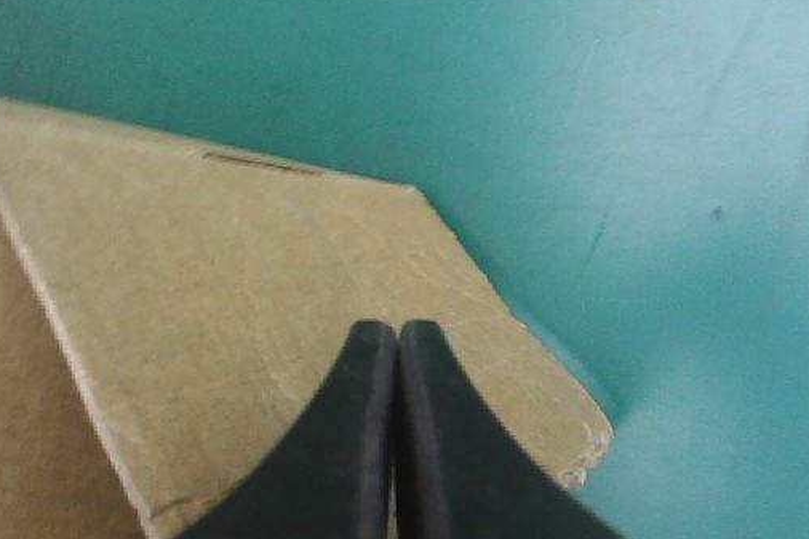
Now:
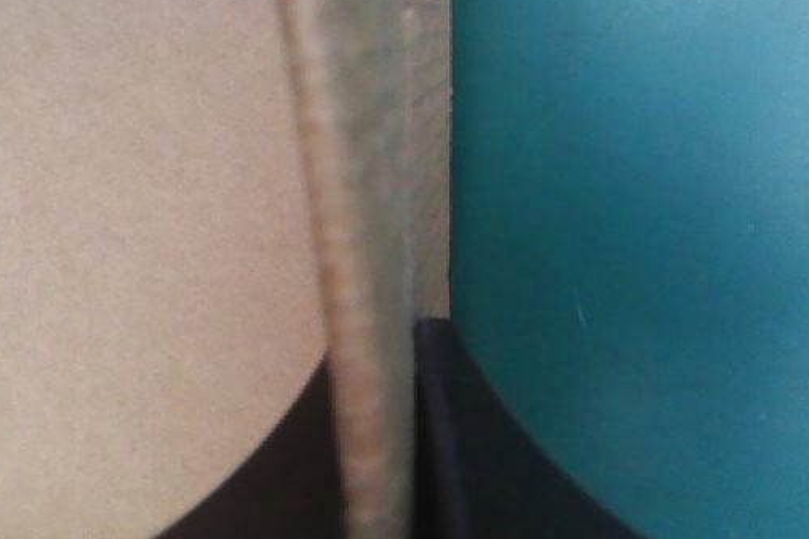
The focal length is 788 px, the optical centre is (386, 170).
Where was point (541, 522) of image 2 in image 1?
on the gripper
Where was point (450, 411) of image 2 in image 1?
on the gripper
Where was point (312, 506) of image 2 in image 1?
on the gripper
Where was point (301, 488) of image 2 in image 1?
on the gripper
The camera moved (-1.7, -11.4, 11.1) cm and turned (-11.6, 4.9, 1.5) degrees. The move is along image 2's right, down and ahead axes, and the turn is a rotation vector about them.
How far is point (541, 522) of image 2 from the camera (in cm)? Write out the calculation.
Same point in image 1: it moves with the camera, so can't triangulate
Depth ≈ 7.0 cm
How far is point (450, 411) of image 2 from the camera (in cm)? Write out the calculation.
Same point in image 1: it moves with the camera, so can't triangulate
Depth ≈ 9.1 cm
